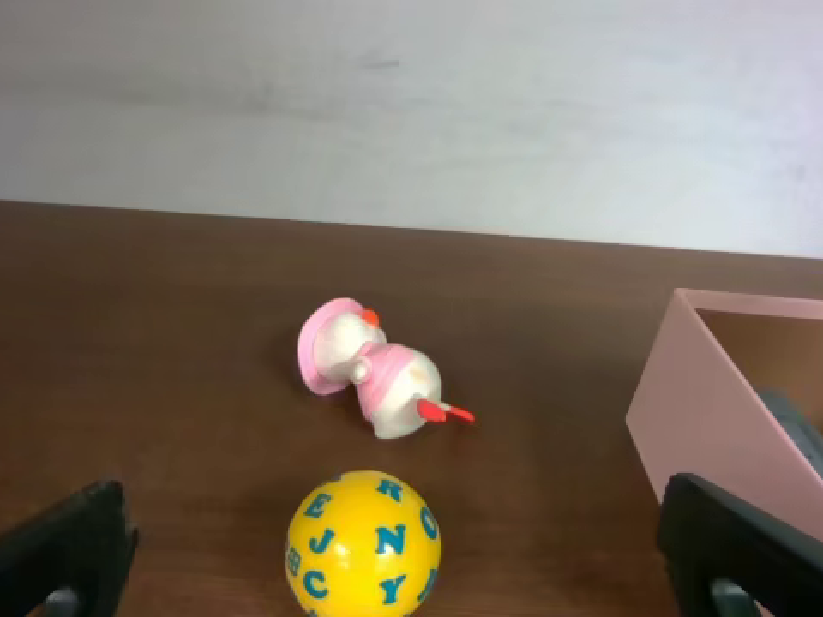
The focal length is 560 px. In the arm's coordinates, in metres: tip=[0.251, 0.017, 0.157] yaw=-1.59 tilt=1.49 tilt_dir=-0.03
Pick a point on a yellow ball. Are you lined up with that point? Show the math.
Yellow ball: at (362, 542)
Spot straight below the gripper: below the picture
Error right in the picture ≈ -0.006 m
Error up in the picture ≈ 0.078 m
Picture right, in the arm's axes = (cos(yaw), sin(yaw)) = (cos(-1.59), sin(-1.59)) = (-0.019, -1.000)
Picture up, in the arm's axes = (-sin(yaw), cos(yaw)) = (1.000, -0.019)
Move = error right * picture right + error up * picture up = -0.006 * (-0.019, -1.000) + 0.078 * (1.000, -0.019) = (0.078, 0.005) m
Goal = tip + move = (0.251, 0.017) + (0.078, 0.005) = (0.329, 0.022) m
Distance to move = sqrt(0.078^2 + 0.005^2) = 0.078 m
Lined up (within 0.02 m)? 0.078 >= 0.02, so no
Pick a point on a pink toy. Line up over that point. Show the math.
Pink toy: at (348, 353)
Spot straight below the gripper: below the picture
Error right in the picture ≈ -0.022 m
Error up in the picture ≈ 0.221 m
Picture right, in the arm's axes = (cos(yaw), sin(yaw)) = (cos(-1.59), sin(-1.59)) = (-0.019, -1.000)
Picture up, in the arm's axes = (-sin(yaw), cos(yaw)) = (1.000, -0.019)
Move = error right * picture right + error up * picture up = -0.022 * (-0.019, -1.000) + 0.221 * (1.000, -0.019) = (0.221, 0.018) m
Goal = tip + move = (0.251, 0.017) + (0.221, 0.018) = (0.472, 0.035) m
Distance to move = sqrt(0.221^2 + 0.018^2) = 0.222 m
Lined up before the move (within 0.02 m)? 0.222 >= 0.02, so no
